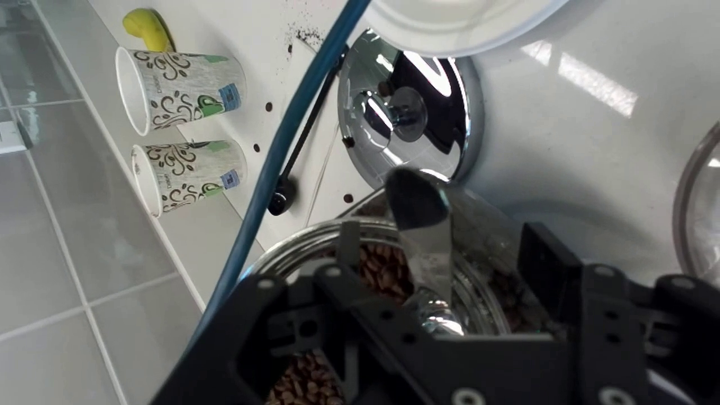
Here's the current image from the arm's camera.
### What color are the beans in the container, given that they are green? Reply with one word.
Brown

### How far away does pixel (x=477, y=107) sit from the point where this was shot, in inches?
10.0 in or so.

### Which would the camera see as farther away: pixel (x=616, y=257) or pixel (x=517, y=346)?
Pixel (x=616, y=257), it's more distant.

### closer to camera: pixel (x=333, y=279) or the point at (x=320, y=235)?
Closer: pixel (x=333, y=279)

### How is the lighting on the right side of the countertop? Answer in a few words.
Bright, with glossy reflections

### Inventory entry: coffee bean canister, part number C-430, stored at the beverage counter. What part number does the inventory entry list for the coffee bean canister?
The part number listed is C-430.

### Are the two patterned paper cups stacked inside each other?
No, the two cups are separate, side by side.

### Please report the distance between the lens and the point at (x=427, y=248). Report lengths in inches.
The depth is 6.3 in.

